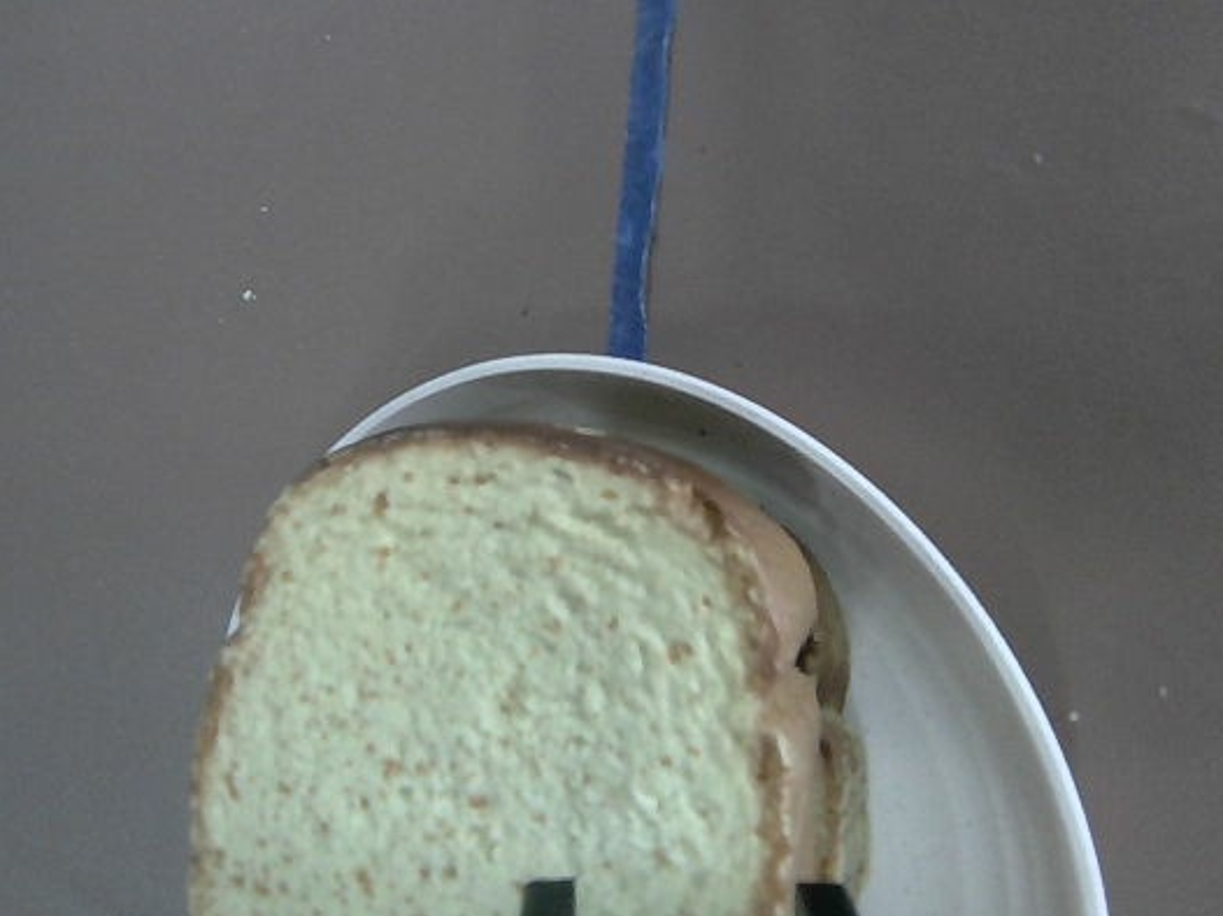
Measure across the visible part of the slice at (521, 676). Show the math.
Real span ≈ 12.2 cm
Edge pixels: (215, 676), (845, 676)
Span in the image = 845 - 215 = 630 px
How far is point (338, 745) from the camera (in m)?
0.193
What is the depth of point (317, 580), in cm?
19.9
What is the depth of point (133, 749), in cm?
32.8
